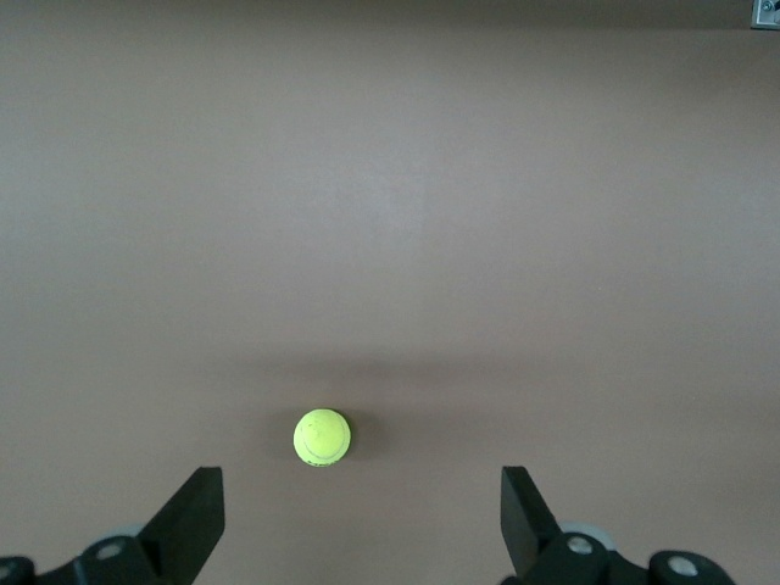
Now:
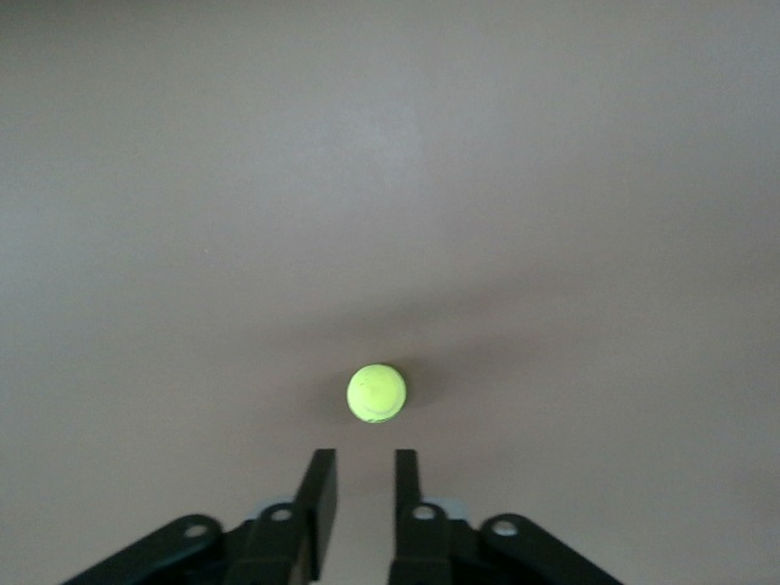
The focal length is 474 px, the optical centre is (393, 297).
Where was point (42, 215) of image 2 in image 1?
[58, 189]
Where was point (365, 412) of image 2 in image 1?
[306, 453]
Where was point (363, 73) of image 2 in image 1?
[388, 146]
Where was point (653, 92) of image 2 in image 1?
[634, 230]
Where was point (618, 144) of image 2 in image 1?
[595, 266]
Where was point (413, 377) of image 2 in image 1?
[360, 430]
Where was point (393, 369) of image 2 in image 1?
[343, 418]
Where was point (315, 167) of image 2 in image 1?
[322, 215]
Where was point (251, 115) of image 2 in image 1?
[278, 154]
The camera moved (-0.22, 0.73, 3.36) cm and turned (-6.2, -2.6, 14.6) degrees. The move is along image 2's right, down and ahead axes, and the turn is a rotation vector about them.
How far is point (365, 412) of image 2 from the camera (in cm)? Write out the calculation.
In image 1: (306, 453)
Lens distortion: small
Without the rotation = (306, 453) rotated by (6.2, 2.6, -14.6) degrees = (364, 411)
Disparity in x = 364 − 365 = -1 px, too small to triangulate
Depth by eye ≈ 52.6 cm
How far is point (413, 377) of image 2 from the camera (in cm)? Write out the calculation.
In image 1: (360, 430)
Lens distortion: small
Without the rotation = (360, 430) rotated by (6.2, 2.6, -14.6) degrees = (409, 378)
Disparity in x = 409 − 413 = -4 px, too small to triangulate
Depth by eye ≈ 57.3 cm
